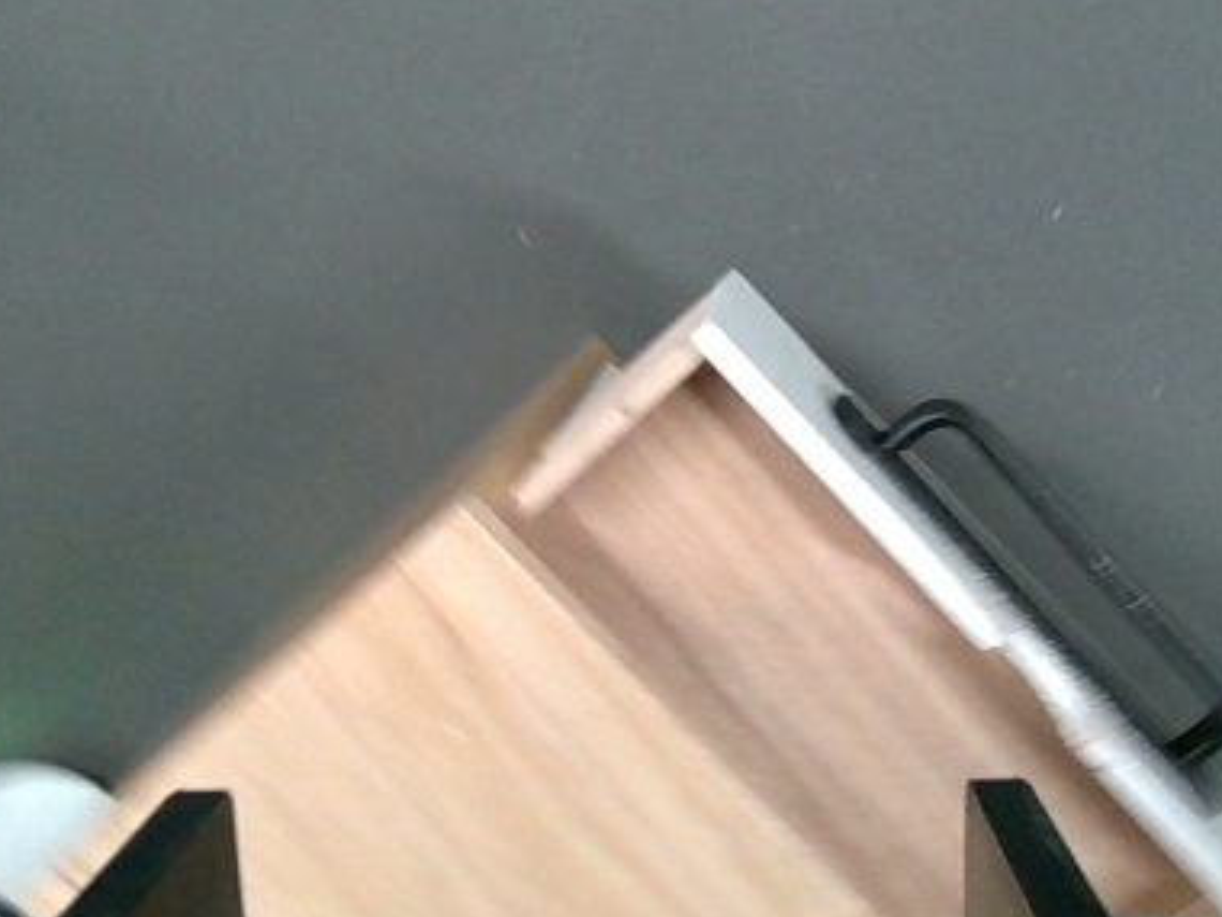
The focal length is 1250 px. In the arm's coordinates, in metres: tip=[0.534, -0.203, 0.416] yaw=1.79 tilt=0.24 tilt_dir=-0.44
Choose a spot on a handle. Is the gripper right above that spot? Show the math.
Handle: pixel (1201, 741)
Where the gripper would land: (761, 390)
Offset right in the picture ~ 0.154 m
Offset up in the picture ~ -0.142 m
Picture right, in the arm's axes = (cos(yaw), sin(yaw)) = (cos(1.79), sin(1.79)) = (-0.217, 0.976)
Picture up, in the arm's axes = (-sin(yaw), cos(yaw)) = (-0.976, -0.217)
Move = offset right * picture right + offset up * picture up = 0.154 * (-0.217, 0.976) + (-0.142) * (-0.976, -0.217) = (0.105, 0.181) m
New position = tip + move = (0.534, -0.203) + (0.105, 0.181) = (0.639, -0.022) m
Distance to move = sqrt(0.105**2 + 0.181**2) = 0.209 m
Lined up (within 0.02 m)? 0.209 >= 0.02, so no
